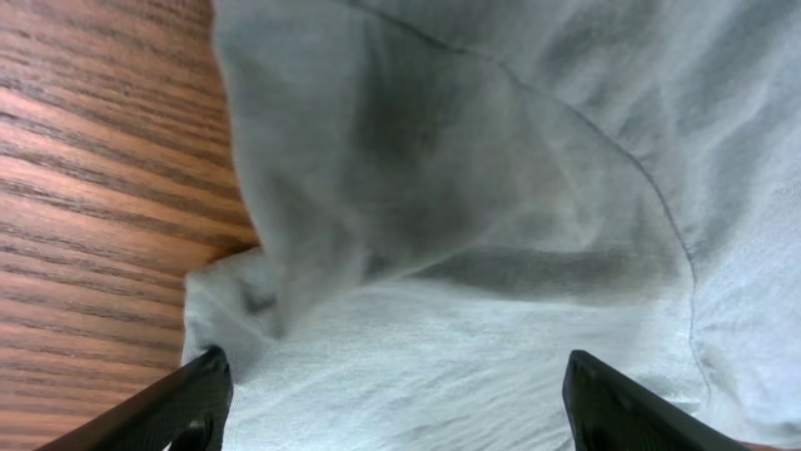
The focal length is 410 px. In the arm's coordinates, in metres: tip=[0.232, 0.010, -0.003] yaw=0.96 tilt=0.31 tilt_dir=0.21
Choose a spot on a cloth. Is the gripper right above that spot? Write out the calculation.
Cloth: pixel (518, 160)
Going straight down, the gripper lands at: (386, 329)
Error right in the image ≈ 0.028 m
Error up in the image ≈ 0.046 m
Image right, in the arm's axes = (cos(yaw), sin(yaw)) = (cos(0.96), sin(0.96)) = (0.574, 0.819)
Image up, in the arm's axes = (-sin(yaw), cos(yaw)) = (-0.819, 0.574)
Move = error right * image right + error up * image up = 0.028 * (0.574, 0.819) + 0.046 * (-0.819, 0.574) = (-0.022, 0.049) m
Goal = tip + move = (0.232, 0.010) + (-0.022, 0.049) = (0.210, 0.059) m
Distance to move = sqrt((-0.022)^2 + 0.049^2) = 0.054 m
Lined up (within 0.02 m)? 0.054 >= 0.02, so no
